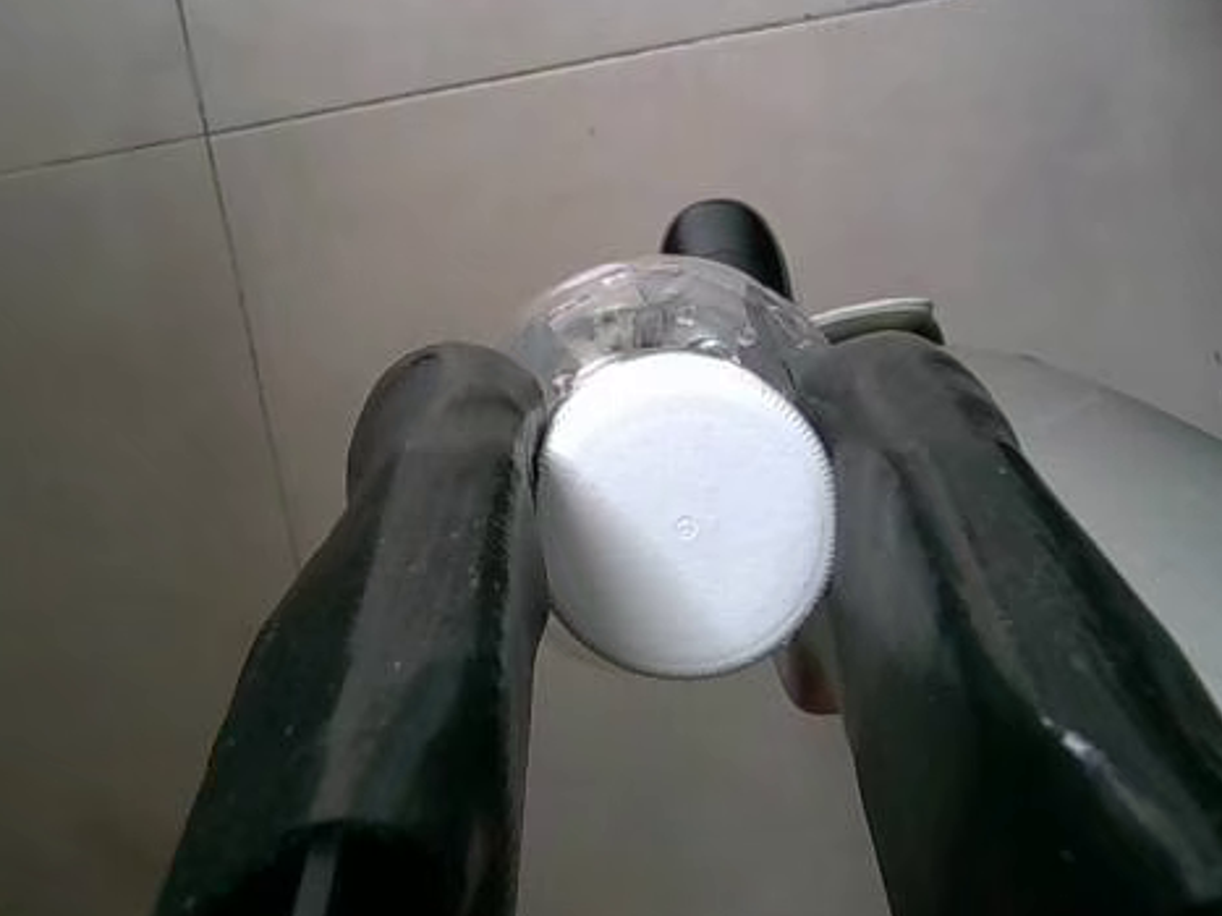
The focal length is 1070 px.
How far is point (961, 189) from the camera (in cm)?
59.8
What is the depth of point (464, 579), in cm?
6.3
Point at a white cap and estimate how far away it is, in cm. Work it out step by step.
Location: (684, 485)
Opposite edges: (685, 352), (685, 676)
Size in the image = 676 - 352 = 324 px
Real size ≈ 2.7 cm
Depth = focal length * real size / size in the image = 1070 * 2.7 / 324 = 8.9 cm
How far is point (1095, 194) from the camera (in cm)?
59.4
